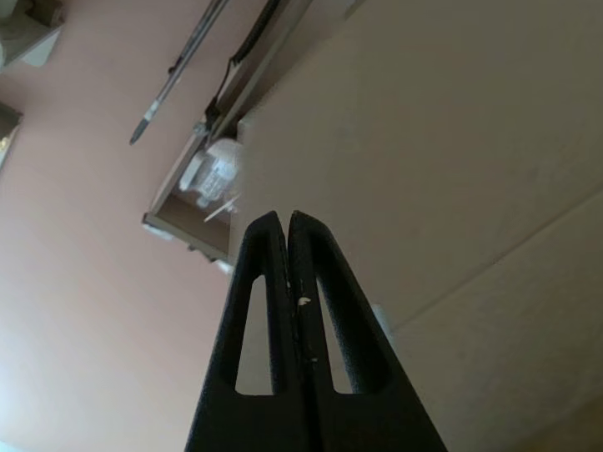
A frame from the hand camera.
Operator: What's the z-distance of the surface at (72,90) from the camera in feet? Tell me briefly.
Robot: That's 4.5 ft.
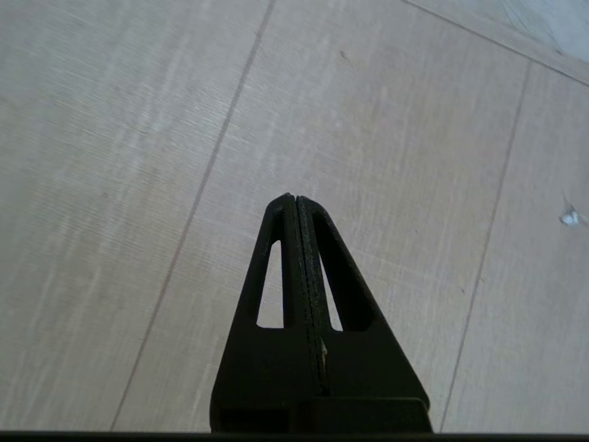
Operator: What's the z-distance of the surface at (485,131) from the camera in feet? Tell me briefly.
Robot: That's 1.0 ft.
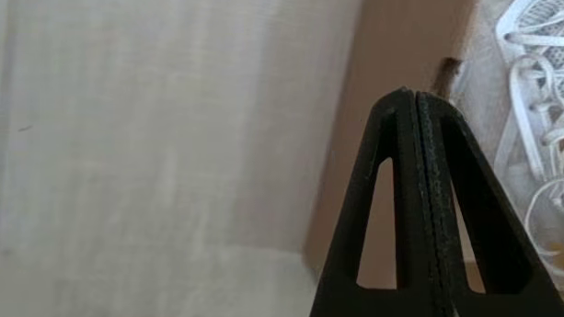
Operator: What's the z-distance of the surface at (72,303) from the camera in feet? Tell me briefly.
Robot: That's 1.2 ft.
